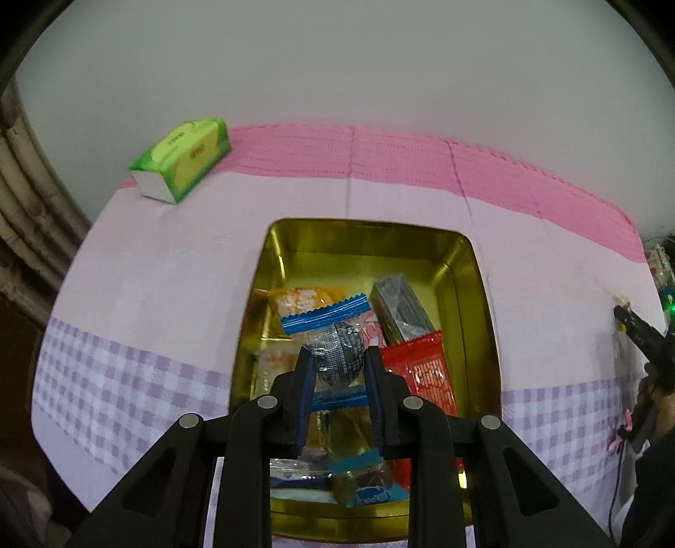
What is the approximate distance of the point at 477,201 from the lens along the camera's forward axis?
328mm

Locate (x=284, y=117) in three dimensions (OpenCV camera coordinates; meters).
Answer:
(-0.100, -0.312, 0.406)

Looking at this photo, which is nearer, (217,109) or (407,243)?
(407,243)

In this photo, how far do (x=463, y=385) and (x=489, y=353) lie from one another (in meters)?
0.047

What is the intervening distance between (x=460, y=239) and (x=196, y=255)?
0.939 feet

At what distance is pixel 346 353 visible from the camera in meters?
0.119

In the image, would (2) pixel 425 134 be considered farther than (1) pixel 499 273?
Yes

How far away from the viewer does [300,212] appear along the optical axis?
30.5cm

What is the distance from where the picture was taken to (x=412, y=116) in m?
0.376

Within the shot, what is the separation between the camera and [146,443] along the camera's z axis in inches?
6.45

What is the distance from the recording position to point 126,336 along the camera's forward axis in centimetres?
21.8

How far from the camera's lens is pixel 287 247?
0.256 m

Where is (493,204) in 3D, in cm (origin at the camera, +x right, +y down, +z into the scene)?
(23.2, -12.1, 32.8)

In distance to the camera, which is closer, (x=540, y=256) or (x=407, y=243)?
(x=407, y=243)

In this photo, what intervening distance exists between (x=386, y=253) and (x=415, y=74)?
321mm

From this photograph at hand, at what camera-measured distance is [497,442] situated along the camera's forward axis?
5.4 centimetres

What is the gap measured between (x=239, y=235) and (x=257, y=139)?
227 millimetres

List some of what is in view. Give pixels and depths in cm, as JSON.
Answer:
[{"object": "open gold tin", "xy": [481, 295], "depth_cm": 20.0}, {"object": "green tissue pack", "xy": [182, 158], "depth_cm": 29.0}, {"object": "red packet", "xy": [426, 371], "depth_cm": 17.1}]
